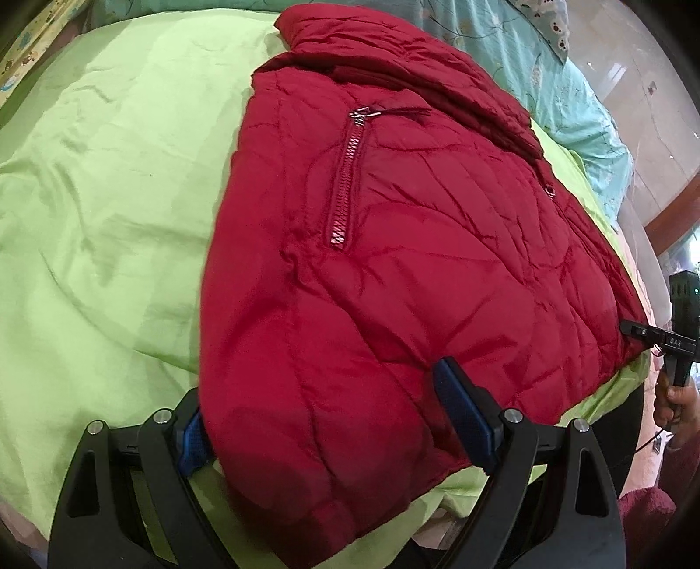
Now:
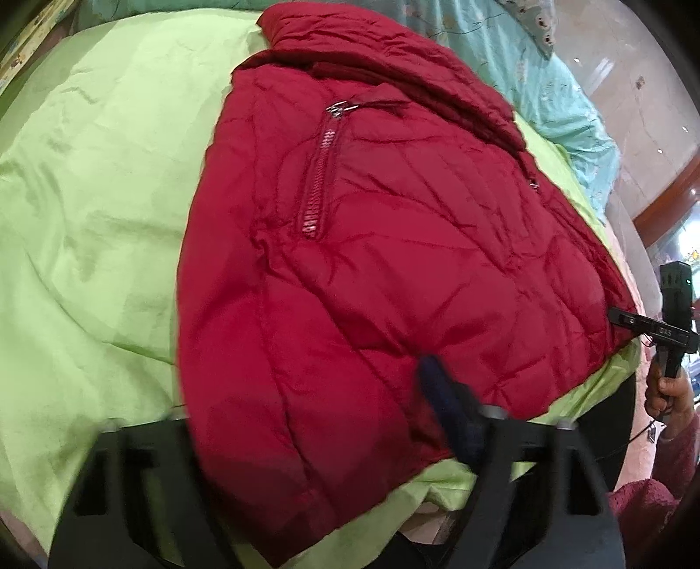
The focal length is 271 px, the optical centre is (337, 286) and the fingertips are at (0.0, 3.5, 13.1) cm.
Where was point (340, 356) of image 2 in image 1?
[367, 372]
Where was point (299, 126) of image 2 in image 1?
[324, 133]
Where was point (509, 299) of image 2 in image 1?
[527, 311]
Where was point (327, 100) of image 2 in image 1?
[350, 105]
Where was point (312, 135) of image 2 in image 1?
[337, 142]
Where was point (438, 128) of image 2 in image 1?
[458, 135]
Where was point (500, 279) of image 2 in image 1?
[519, 292]
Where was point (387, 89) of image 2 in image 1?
[409, 95]
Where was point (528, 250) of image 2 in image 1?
[545, 260]
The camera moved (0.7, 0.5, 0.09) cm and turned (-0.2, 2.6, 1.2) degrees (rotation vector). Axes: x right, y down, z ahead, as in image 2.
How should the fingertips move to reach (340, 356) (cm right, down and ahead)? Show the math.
Match in image 1: (367, 372)
Lens distortion: too large to triangulate
Depth: about 10.2 cm
Right of the camera = (x - centre x) * depth / focal length = (340 - 337) * 10.2 / 271 = 0.1 cm
Down from the camera = (y - centre y) * depth / focal length = (356 - 286) * 10.2 / 271 = 2.6 cm
Offset = (right, down, depth) - fingertips = (0.1, 2.6, 10.2) - (0.0, 3.5, 13.1) = (0.1, -0.9, -2.9) cm
Between the fingers? maybe
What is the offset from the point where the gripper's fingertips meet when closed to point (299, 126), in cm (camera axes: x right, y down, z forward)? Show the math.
Match in image 1: (324, 133)
Lens distortion: too large to triangulate
Depth: about 16.0 cm
Right of the camera: about -2.6 cm
Down from the camera: about -10.9 cm
Offset = (right, down, depth) - fingertips = (-2.6, -10.9, 16.0) - (0.0, 3.5, 13.1) = (-2.6, -14.4, 2.9) cm
Between the fingers? no
